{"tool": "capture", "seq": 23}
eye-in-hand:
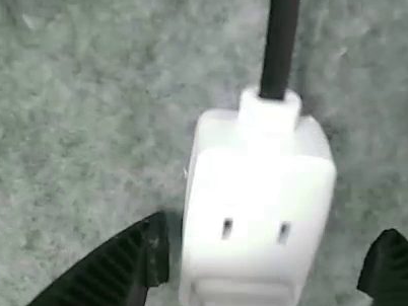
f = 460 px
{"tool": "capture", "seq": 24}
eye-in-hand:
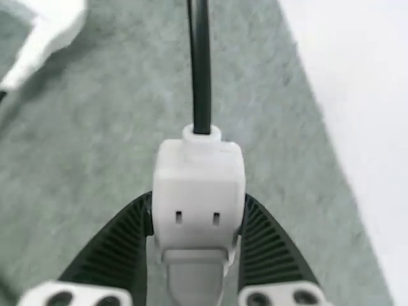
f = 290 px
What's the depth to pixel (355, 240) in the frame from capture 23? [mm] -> 129 millimetres
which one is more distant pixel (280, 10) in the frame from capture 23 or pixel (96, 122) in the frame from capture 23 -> pixel (96, 122) in the frame from capture 23
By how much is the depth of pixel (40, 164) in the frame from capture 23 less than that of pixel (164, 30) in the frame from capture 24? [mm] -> 105 millimetres
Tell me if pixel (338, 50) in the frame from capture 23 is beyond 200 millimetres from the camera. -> no
